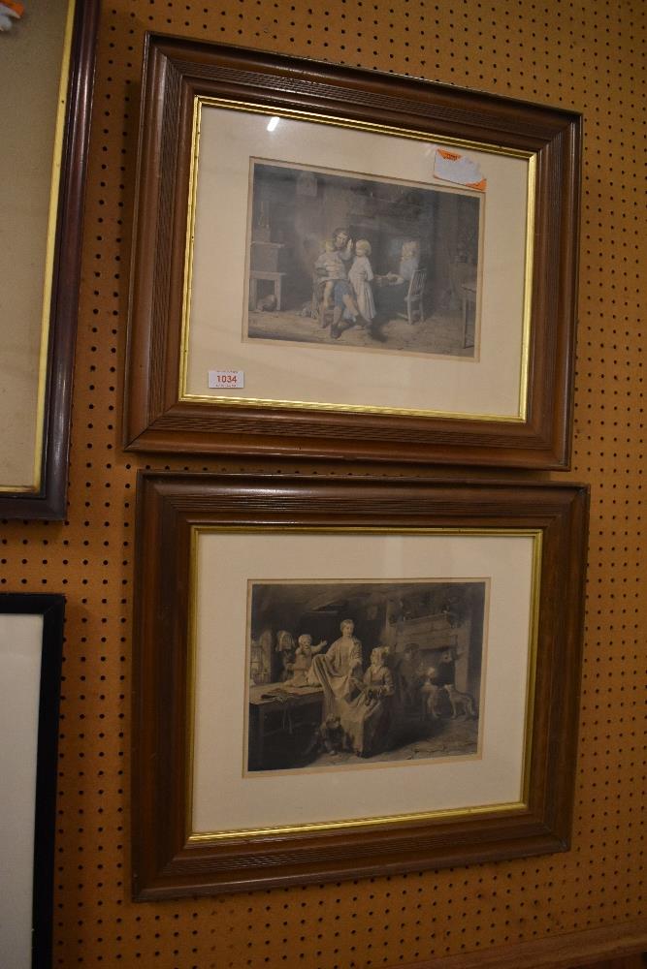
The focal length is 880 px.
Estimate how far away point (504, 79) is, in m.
1.330
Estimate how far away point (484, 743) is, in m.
1.309
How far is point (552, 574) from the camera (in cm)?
132.3
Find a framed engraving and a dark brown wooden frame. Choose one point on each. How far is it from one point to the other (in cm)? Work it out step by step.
Framed engraving: at (349, 265), depth ~ 123.1 cm
Dark brown wooden frame: at (365, 105), depth ~ 122.2 cm
Offset across the image ~ 22.1 cm
Depth offset = 123.1 - 122.2 = 0.9 cm
Straight-line distance = sqrt(offset across the image**2 + depth offset**2) = sqrt(22.1**2 + 0.9**2) = 22.1 cm
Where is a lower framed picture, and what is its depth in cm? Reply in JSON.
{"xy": [350, 677], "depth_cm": 125.1}
